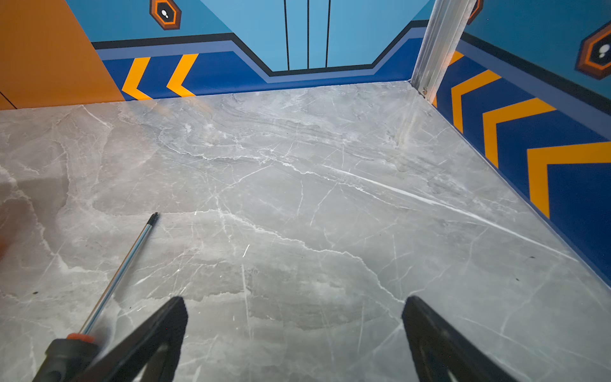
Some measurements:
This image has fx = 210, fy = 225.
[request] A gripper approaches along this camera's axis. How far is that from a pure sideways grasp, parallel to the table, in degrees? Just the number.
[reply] 49
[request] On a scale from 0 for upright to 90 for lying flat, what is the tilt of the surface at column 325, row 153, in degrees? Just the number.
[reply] 90
